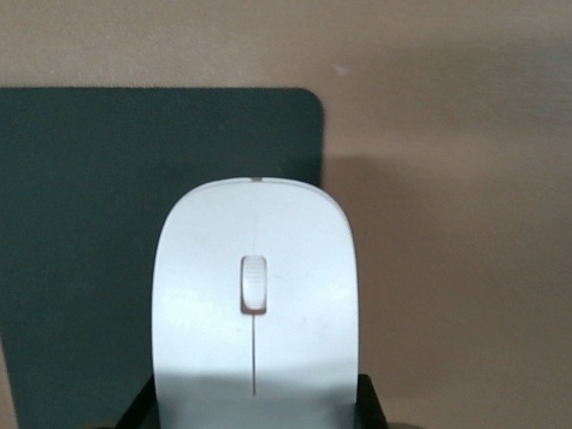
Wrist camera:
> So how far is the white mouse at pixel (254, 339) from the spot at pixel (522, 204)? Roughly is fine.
~5 inches.
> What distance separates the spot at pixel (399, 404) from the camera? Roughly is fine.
~9 inches.
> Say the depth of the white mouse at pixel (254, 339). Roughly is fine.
~5 inches.
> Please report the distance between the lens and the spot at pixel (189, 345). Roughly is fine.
~5 inches.
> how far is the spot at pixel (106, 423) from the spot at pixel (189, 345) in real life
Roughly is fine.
~6 inches.
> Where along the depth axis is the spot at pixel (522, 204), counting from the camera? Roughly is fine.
~7 inches.
